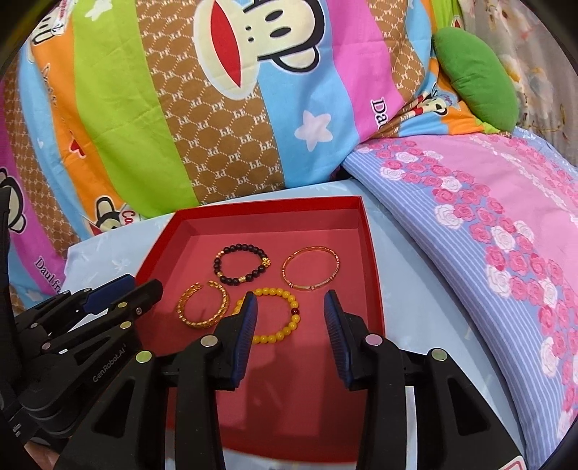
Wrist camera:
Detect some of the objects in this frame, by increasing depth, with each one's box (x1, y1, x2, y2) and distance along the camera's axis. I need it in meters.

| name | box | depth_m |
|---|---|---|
| red box | [137, 197, 385, 462] | 0.143 |
| yellow bead bracelet | [232, 287, 301, 344] | 0.183 |
| gold twisted bangle | [176, 281, 230, 329] | 0.202 |
| black bead bracelet | [213, 243, 271, 286] | 0.239 |

